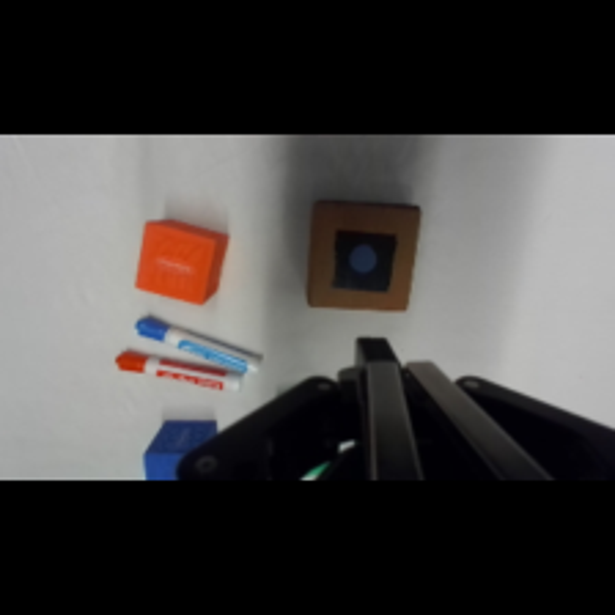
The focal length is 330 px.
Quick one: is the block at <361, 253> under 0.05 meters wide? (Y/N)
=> N
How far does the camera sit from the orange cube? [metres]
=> 0.266
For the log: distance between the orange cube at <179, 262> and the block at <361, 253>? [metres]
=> 0.148
